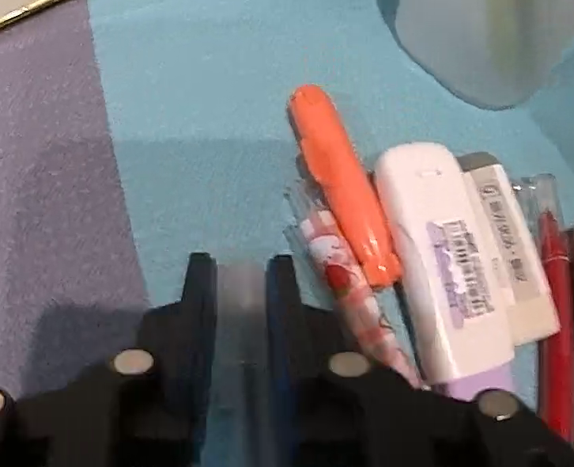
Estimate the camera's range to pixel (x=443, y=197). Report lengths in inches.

5.0

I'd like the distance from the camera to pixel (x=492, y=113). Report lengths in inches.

6.6

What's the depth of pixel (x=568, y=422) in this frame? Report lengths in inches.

4.6

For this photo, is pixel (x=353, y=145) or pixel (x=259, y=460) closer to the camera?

pixel (x=259, y=460)

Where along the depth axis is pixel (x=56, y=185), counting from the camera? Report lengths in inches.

5.4

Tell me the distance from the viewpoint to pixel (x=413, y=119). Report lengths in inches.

6.4

